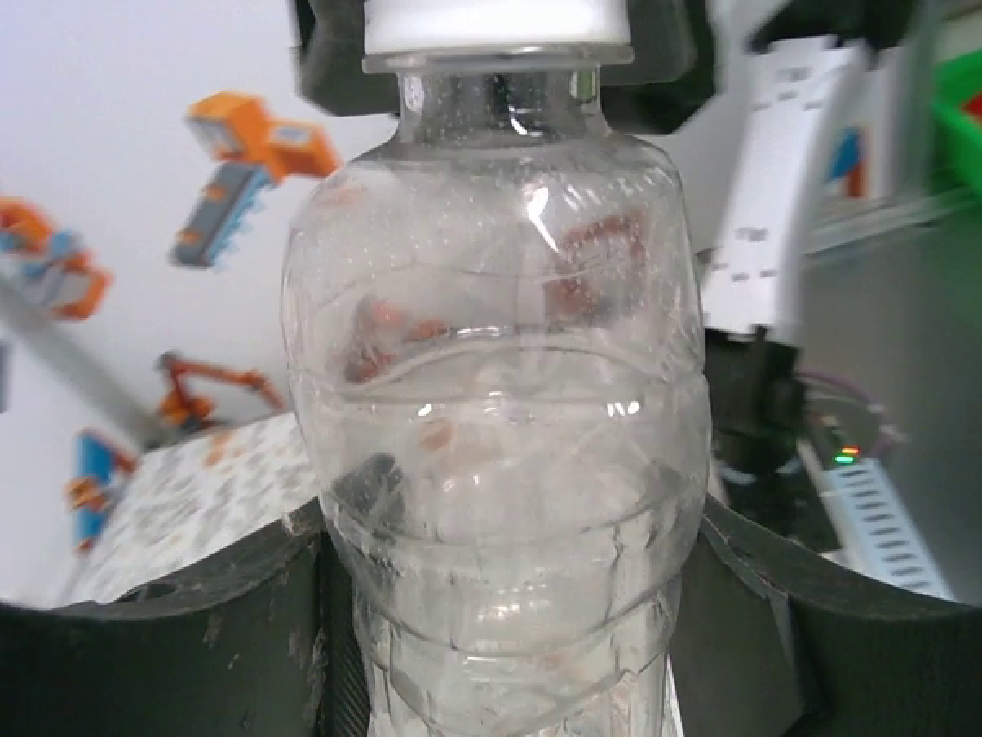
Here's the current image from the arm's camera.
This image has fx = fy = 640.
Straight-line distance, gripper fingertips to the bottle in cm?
About 7.9 centimetres
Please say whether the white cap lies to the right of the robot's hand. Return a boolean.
False
